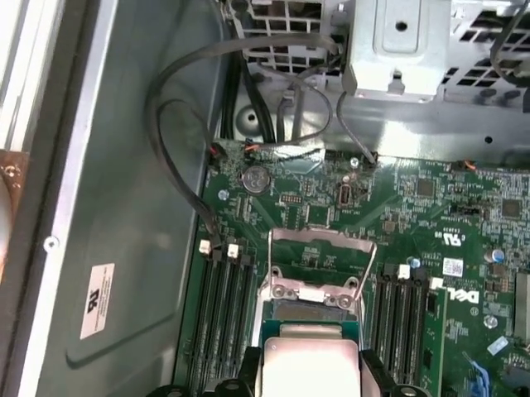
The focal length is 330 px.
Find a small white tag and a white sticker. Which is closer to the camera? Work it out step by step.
Small white tag: at (452, 267), depth ≈ 22.6 cm
White sticker: at (100, 300), depth ≈ 14.2 cm
Depths: 14.2 < 22.6
Closer to the camera: white sticker
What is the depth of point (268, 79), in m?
0.279
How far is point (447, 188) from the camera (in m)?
0.234
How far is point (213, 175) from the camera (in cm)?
25.5
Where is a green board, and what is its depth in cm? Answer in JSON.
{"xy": [431, 215], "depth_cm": 23.2}
